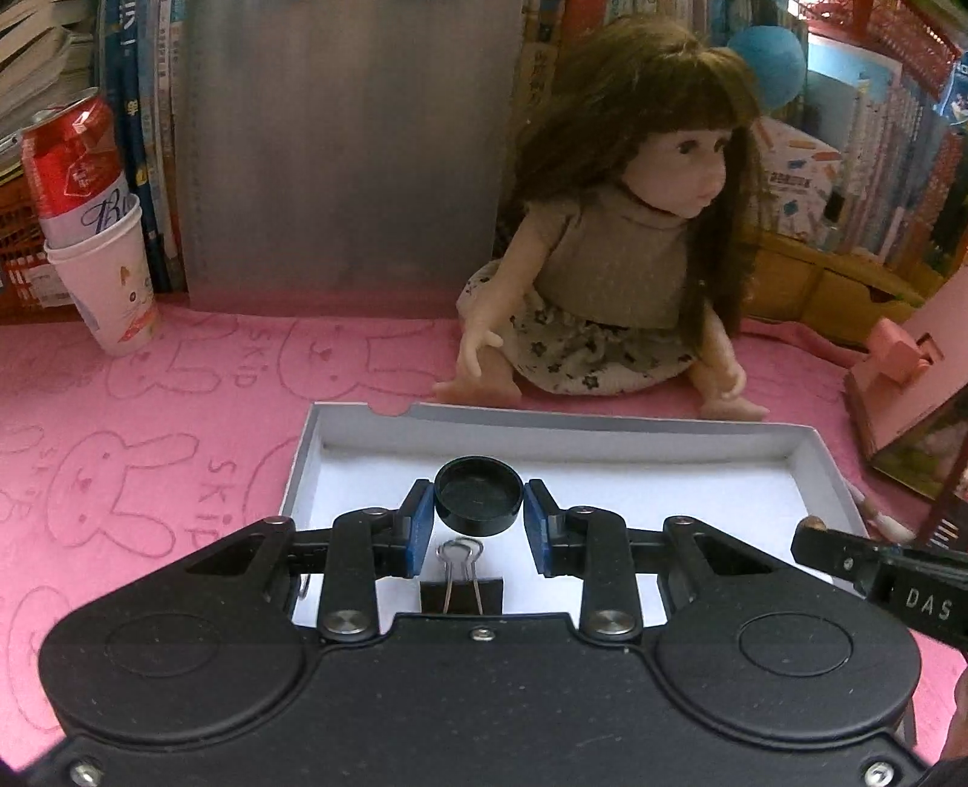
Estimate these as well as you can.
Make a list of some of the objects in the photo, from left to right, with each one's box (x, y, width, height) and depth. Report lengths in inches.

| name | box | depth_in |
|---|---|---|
| white paper cup | [45, 194, 115, 162] | 8.1 |
| gray plastic folder | [176, 0, 346, 316] | 10.3 |
| doll | [434, 18, 333, 403] | 9.8 |
| book | [501, 0, 65, 203] | 9.1 |
| book | [561, 0, 48, 47] | 8.4 |
| book | [602, 0, 33, 25] | 8.9 |
| blue ball | [727, 26, 79, 87] | 8.6 |
| book | [753, 117, 89, 125] | 11.0 |

